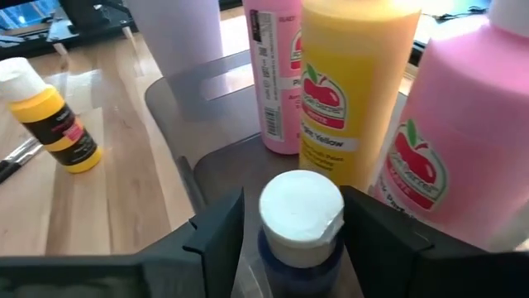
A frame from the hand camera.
<question>Determine if the yellow bottle located at (x=357, y=31) is positioned left of the end effector.</question>
<answer>no</answer>
<question>what correction lines the end effector up with the yellow-labelled bottle located at (x=41, y=111)? horizontal and vertical
I need it in cm. Round it.</question>
<answer>left by 18 centimetres / up by 1 centimetre</answer>
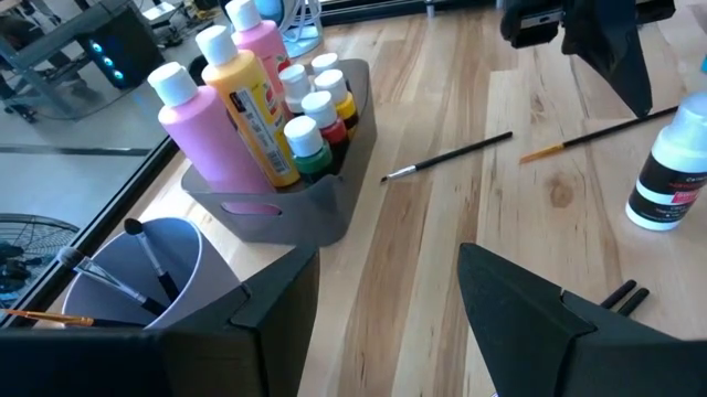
<question>Determine if the pink bottle located at (x=192, y=116) is positioned left of the end effector.</question>
<answer>yes</answer>
